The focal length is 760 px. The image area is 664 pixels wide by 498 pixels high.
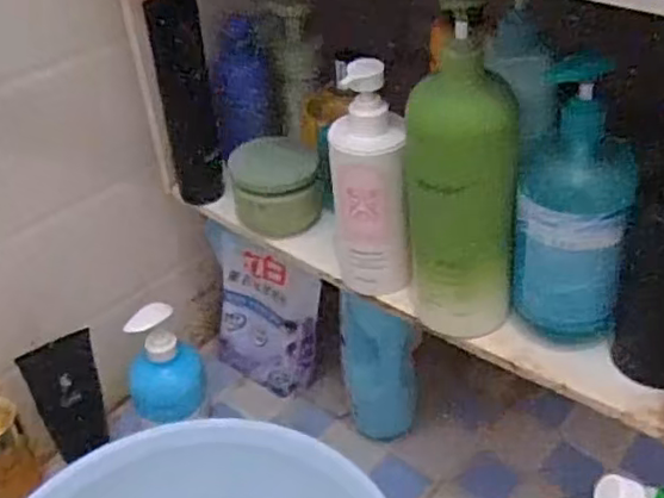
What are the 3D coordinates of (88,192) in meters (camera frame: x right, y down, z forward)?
(-0.274, -0.064, 0.869)

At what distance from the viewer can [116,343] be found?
942 mm

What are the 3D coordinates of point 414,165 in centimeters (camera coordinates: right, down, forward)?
(6.0, -6.1, 55.0)

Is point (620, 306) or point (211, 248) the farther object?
point (211, 248)

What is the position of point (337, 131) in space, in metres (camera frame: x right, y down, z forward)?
(0.005, -0.094, 0.609)

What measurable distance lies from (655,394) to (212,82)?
19.25 inches

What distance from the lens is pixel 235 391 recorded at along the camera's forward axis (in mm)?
1041

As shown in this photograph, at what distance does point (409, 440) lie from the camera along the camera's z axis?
0.945 metres

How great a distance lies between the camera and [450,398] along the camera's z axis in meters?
0.964

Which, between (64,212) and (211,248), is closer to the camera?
(64,212)

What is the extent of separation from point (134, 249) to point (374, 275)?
0.394 m

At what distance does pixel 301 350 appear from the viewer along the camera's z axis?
0.980 m

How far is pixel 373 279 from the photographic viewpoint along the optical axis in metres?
0.650

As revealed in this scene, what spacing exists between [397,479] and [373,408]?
3.72 inches

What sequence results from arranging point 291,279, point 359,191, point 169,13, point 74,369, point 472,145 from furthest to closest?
point 291,279
point 74,369
point 169,13
point 359,191
point 472,145

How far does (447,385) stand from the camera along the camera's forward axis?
0.971 metres

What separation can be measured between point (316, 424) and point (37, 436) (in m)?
0.330

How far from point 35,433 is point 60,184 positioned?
273mm

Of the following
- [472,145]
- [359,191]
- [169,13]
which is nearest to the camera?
[472,145]

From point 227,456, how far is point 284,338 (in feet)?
0.605

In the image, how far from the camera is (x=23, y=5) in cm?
75.1

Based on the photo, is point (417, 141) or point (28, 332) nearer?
point (417, 141)

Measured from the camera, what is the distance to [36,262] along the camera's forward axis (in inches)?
33.57
